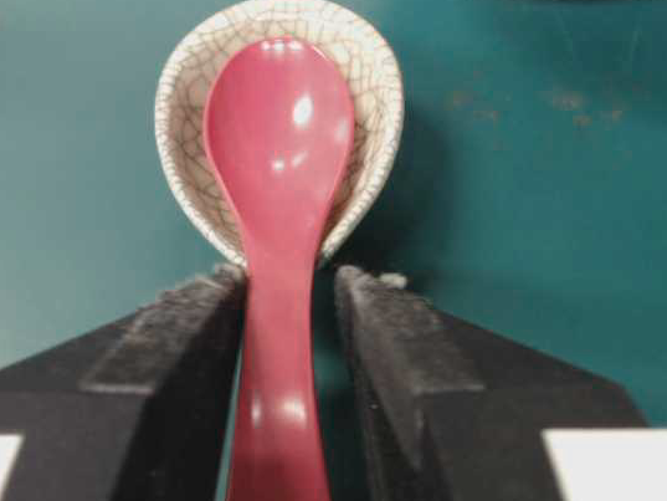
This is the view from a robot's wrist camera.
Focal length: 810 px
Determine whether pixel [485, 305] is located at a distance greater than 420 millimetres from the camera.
nope

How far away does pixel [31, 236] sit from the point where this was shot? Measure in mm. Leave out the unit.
216

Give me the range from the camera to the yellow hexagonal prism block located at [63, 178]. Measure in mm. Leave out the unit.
not in the image

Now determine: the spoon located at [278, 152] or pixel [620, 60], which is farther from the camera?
pixel [620, 60]

